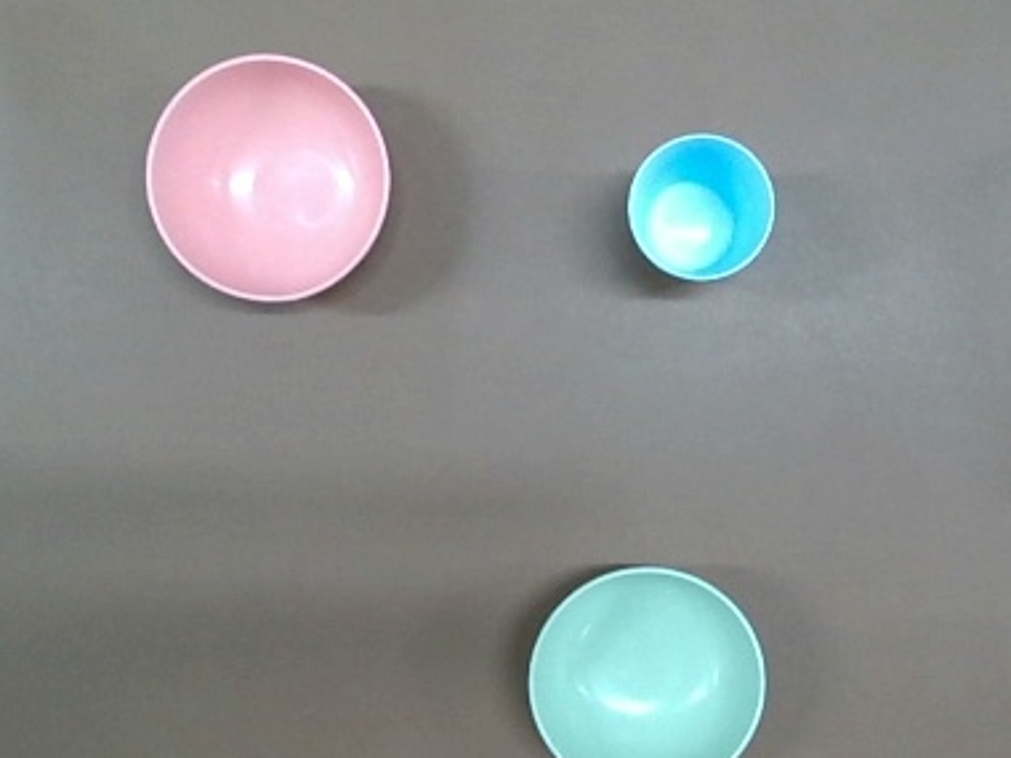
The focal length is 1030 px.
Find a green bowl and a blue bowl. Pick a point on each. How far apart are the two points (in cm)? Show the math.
Green bowl: at (647, 658), depth ~ 63.0 cm
Blue bowl: at (701, 206), depth ~ 61.0 cm
Gap across the image ~ 27.4 cm
Depth gap = 63.0 - 61.0 = 2.0 cm
Distance = sqrt(gap across the image**2 + depth gap**2) = sqrt(27.4**2 + 2.0**2) = 27.5 cm
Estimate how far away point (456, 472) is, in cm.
62.6
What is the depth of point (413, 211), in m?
0.615
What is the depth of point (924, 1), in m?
0.607
